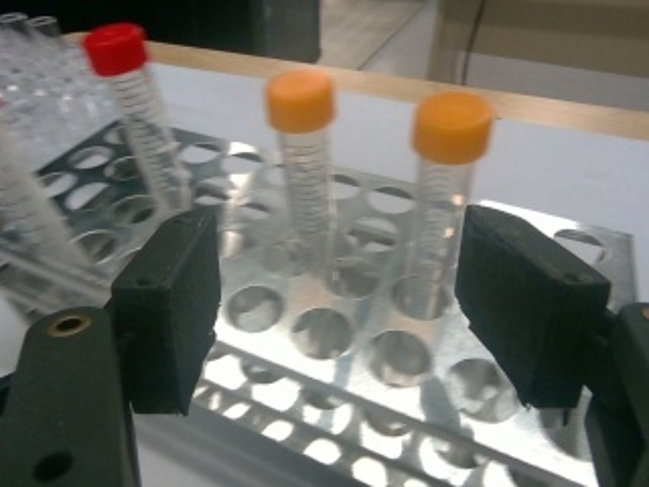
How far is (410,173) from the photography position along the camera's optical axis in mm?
323

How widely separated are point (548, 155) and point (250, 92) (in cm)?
26.8

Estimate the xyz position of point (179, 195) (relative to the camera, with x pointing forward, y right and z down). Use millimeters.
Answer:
(182, -61, -20)

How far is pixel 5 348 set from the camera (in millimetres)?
213

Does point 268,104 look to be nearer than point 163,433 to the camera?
Yes

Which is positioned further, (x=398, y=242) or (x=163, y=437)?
(x=163, y=437)

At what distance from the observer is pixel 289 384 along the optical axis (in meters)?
0.142

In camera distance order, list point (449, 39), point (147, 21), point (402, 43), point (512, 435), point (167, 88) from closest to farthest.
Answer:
point (512, 435), point (167, 88), point (147, 21), point (449, 39), point (402, 43)

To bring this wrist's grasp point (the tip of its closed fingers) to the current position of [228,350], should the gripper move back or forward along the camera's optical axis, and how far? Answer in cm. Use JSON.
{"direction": "forward", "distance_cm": 2.0}

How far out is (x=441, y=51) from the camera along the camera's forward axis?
1.468 metres

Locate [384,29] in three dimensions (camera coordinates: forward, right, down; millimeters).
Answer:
(2650, 356, -1285)

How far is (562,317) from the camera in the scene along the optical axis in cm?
7.4

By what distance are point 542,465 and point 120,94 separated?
0.172m

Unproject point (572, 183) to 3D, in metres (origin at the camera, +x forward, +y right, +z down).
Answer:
(0.312, 0.173, -0.042)

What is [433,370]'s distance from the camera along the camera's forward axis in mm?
123

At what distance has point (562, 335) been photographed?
0.246ft

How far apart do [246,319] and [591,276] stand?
94 millimetres

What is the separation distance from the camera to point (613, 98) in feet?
6.255

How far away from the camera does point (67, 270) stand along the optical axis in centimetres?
15.7

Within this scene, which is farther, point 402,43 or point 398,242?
point 402,43

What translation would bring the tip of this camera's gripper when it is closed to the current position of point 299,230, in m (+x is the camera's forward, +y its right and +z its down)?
(0.051, -0.014, -0.011)

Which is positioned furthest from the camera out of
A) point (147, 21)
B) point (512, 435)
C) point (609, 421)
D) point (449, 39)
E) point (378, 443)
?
point (449, 39)

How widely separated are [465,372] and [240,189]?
11.3 cm

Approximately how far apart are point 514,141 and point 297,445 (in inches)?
11.70

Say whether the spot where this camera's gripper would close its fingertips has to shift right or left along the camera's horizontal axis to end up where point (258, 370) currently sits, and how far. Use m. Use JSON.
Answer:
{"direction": "left", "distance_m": 0.027}

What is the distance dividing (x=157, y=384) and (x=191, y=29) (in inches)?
60.32

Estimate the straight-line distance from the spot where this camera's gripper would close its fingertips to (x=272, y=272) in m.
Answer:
0.043
